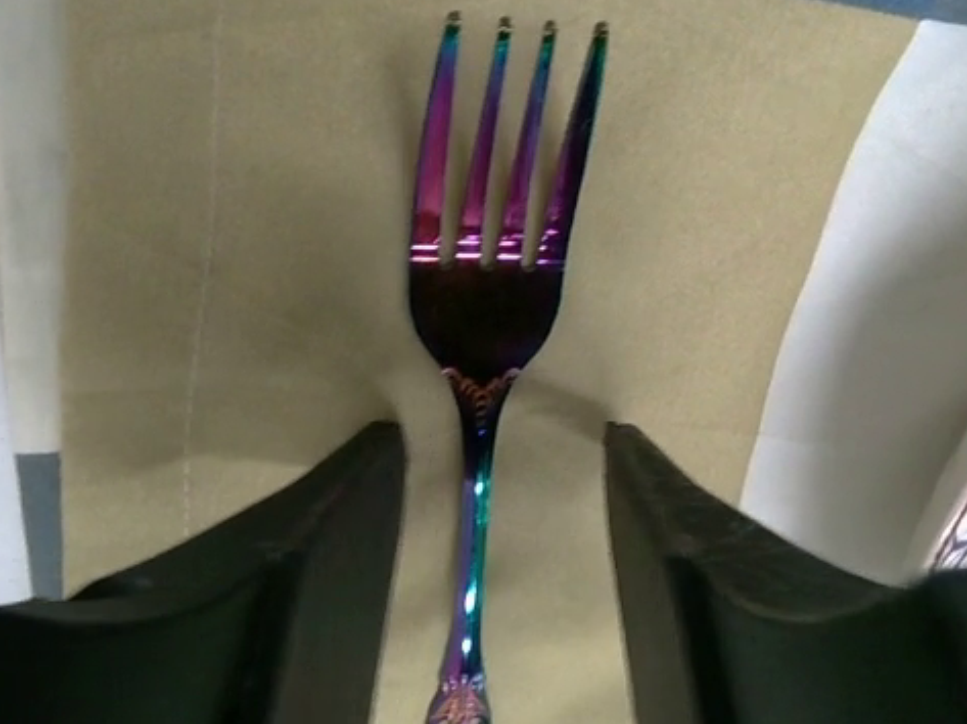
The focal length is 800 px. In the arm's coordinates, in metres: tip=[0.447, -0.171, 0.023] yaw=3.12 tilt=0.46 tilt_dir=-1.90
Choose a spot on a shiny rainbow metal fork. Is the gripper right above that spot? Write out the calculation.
Shiny rainbow metal fork: pixel (483, 299)
Going straight down, the gripper lands at: (501, 438)
Error right in the image ≈ -0.003 m
Error up in the image ≈ 0.030 m
Image right, in the arm's axes = (cos(yaw), sin(yaw)) = (cos(3.12), sin(3.12)) = (-1.000, 0.022)
Image up, in the arm's axes = (-sin(yaw), cos(yaw)) = (-0.022, -1.000)
Move = error right × image right + error up × image up = -0.003 × (-1.000, 0.022) + 0.030 × (-0.022, -1.000) = (0.002, -0.030) m
Target = tip + move = (0.447, -0.171) + (0.002, -0.030) = (0.449, -0.201) m
Distance to move = √(0.002² + (-0.030)²) = 0.030 m
Lined up (within 0.02 m)? 0.030 ≥ 0.02, so no
